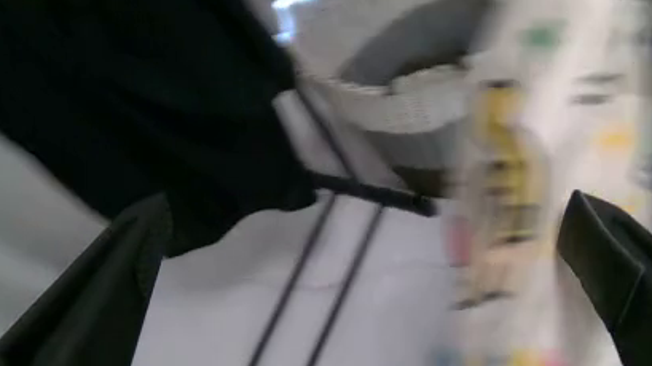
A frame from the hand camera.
depth reading for the spot at column 397, row 155 ... 1.08 metres
the spot at column 231, row 155 compared to the spot at column 289, row 256, nearer ... The spot at column 231, row 155
the spot at column 222, row 330 distance to camera ... 1.28 metres
estimated 3D distance, the spot at column 335, row 290 to the spot at column 289, row 256 ... 0.16 metres
lens-to-spot at column 231, row 252 distance ... 1.39 metres
estimated depth of the spot at column 335, row 290 ... 1.24 metres
sensor-to-spot at column 408, row 264 distance ... 1.21 metres
